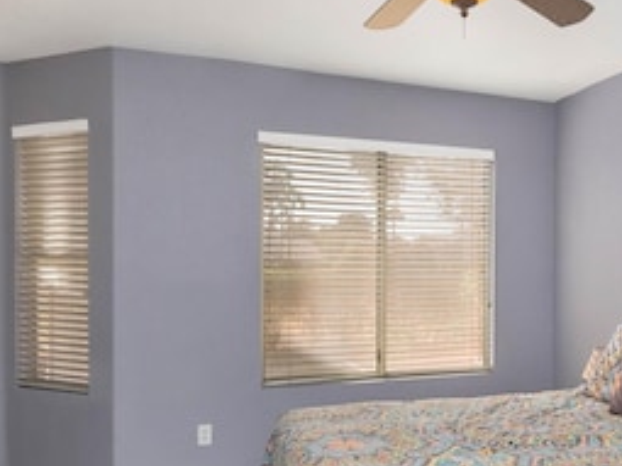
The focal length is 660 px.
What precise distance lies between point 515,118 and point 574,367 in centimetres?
174

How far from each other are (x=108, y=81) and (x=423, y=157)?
6.03 feet

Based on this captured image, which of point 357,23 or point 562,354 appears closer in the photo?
point 357,23

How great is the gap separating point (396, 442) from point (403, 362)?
2097mm

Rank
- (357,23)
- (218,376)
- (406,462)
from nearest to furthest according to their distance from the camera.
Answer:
(406,462)
(357,23)
(218,376)

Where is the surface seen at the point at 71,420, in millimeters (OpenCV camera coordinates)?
(-1288, 1077, 4056)

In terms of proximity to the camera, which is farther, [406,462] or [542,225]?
[542,225]

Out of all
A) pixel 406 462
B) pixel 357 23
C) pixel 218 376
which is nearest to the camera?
pixel 406 462

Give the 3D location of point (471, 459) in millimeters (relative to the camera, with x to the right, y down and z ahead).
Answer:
(501, 706, 1957)

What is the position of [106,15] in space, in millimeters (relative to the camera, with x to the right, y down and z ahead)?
(-904, -1002, 3513)

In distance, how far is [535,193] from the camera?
441cm

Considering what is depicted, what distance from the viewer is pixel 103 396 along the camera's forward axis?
154 inches

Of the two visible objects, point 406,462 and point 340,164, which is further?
point 340,164

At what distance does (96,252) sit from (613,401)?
2867 mm

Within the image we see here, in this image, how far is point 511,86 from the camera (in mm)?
4159

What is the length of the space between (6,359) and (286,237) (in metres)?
1.77

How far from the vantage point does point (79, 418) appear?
13.2 feet

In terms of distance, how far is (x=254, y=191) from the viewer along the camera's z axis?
161 inches

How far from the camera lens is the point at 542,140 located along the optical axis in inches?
174

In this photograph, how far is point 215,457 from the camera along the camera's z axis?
155 inches

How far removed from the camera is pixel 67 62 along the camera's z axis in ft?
13.8

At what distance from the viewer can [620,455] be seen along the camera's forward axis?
75.1 inches

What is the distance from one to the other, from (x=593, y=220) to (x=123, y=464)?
10.1 ft
